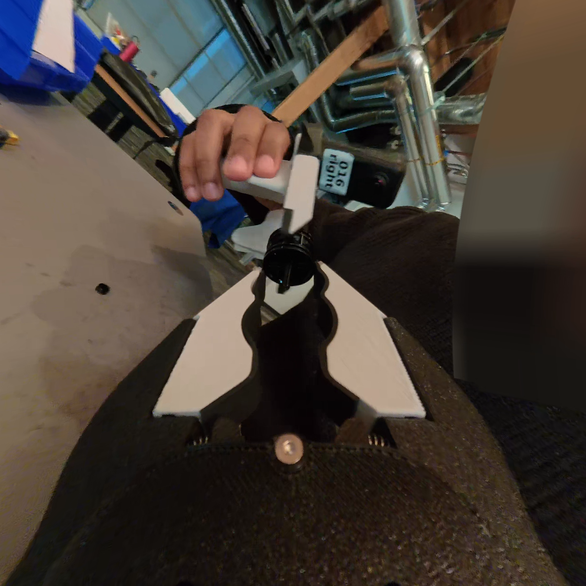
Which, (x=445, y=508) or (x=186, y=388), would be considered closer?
(x=445, y=508)

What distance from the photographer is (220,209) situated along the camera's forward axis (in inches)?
72.76

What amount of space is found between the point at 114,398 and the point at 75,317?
0.357 feet

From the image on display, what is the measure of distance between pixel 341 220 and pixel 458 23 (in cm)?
339.3

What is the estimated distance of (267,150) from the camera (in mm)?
171

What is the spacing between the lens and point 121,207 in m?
0.29

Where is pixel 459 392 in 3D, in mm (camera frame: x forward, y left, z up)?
(68, -46, -28)

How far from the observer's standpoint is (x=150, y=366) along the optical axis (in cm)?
7.5

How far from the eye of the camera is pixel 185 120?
2023 millimetres

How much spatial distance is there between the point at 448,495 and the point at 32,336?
16.9 centimetres

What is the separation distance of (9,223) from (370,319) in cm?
21.6

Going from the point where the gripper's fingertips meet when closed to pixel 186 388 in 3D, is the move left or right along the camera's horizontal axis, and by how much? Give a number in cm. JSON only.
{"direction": "left", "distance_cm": 3.0}

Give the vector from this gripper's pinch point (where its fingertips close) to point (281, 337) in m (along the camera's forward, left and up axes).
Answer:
(0.127, 0.013, -0.065)

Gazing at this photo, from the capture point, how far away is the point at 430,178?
2.61 metres

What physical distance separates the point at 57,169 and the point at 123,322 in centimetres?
18.5

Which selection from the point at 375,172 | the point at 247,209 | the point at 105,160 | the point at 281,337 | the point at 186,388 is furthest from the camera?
the point at 105,160

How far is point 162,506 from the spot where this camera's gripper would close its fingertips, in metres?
0.12

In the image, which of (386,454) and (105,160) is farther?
(105,160)

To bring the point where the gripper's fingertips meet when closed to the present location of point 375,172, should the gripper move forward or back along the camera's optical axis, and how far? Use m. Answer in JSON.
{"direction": "forward", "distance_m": 0.077}

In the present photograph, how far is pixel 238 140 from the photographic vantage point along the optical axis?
161 millimetres

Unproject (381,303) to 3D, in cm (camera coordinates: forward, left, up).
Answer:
(25.7, -9.3, -1.1)

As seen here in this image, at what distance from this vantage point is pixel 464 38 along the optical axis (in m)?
2.35

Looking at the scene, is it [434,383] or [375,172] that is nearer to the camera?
[434,383]

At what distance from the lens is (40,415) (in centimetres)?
9.9

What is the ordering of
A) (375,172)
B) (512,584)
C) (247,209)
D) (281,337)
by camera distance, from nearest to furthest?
(512,584) → (375,172) → (281,337) → (247,209)

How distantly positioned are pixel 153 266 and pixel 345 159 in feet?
0.71

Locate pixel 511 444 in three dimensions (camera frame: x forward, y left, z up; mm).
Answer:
(152, -135, -94)
